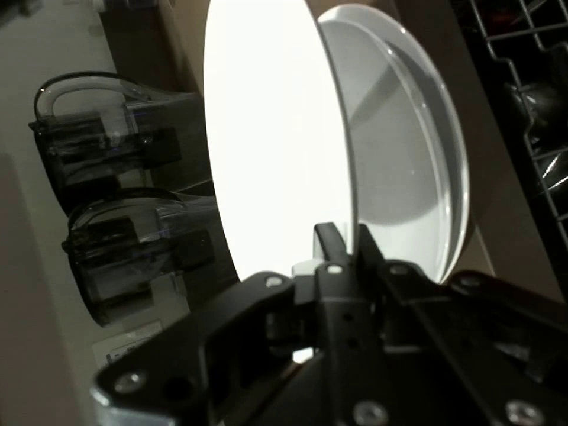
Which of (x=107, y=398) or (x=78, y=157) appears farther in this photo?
(x=78, y=157)

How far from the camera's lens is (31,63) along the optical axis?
80.0cm

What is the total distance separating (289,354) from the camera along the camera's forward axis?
0.13 m

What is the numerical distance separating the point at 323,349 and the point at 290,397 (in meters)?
0.01

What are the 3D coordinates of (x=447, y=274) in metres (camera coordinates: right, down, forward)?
(0.092, 0.035, 0.248)

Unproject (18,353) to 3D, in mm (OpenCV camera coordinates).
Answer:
(-445, 236, 710)

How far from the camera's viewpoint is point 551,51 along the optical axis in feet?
1.32

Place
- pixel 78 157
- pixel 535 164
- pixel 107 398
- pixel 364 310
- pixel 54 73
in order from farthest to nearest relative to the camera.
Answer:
pixel 54 73 > pixel 78 157 > pixel 535 164 > pixel 364 310 > pixel 107 398

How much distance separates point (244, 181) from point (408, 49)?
0.12 meters

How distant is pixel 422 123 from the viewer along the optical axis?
9.17 inches

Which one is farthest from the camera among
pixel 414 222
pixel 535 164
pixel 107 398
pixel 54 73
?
pixel 54 73

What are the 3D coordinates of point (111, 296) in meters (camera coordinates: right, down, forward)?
(-0.256, 0.124, 0.635)

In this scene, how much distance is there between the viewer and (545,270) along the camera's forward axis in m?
0.25

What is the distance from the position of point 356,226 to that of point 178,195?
1.751ft

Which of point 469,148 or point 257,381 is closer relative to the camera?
point 257,381

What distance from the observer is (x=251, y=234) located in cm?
27.5

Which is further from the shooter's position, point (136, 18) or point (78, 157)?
point (136, 18)

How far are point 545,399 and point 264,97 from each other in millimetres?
188

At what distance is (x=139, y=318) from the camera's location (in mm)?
777

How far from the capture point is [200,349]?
0.305 ft

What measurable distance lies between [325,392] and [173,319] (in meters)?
0.76

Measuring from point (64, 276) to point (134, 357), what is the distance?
2.482 ft

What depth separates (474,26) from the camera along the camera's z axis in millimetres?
398
